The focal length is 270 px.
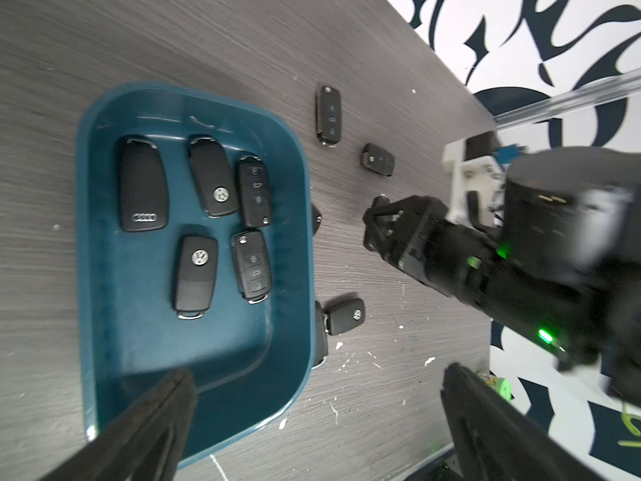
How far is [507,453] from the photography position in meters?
0.066

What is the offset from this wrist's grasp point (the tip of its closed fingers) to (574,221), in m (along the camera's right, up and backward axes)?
(0.123, 0.056, -0.034)

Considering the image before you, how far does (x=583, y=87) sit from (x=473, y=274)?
748 millimetres

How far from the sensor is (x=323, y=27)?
0.355 metres

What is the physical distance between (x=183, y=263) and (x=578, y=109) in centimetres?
91.0

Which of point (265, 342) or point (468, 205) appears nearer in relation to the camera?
point (468, 205)

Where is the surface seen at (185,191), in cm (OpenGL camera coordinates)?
(-12.2, 4.2, -23.9)

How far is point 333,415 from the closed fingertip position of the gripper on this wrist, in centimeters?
31.1

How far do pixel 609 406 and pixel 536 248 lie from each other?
719 millimetres

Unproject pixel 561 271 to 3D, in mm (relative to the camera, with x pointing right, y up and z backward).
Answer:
(128, -15, -147)

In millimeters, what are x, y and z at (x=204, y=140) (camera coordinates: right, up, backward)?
(-105, 86, -239)

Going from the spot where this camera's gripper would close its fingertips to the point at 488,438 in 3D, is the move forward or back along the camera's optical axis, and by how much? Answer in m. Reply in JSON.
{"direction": "back", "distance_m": 0.024}

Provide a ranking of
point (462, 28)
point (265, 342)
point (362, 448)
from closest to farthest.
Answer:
point (265, 342) < point (362, 448) < point (462, 28)

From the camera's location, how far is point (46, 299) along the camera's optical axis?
0.614 ft

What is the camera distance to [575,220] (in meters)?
0.130

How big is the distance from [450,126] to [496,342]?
54.5 cm

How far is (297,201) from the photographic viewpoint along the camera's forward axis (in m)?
0.259

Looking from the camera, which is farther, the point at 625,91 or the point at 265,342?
the point at 625,91

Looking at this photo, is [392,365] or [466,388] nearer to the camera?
[466,388]

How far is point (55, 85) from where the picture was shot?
0.618 ft

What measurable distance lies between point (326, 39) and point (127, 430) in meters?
0.421

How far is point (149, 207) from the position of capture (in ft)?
0.674

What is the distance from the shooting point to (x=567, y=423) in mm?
626

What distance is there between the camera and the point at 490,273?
19.5 centimetres

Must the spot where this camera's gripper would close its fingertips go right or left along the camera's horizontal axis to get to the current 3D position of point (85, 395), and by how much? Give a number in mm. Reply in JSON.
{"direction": "left", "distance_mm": 131}

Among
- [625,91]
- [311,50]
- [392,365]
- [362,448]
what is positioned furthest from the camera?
[625,91]

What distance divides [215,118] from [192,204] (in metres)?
0.075
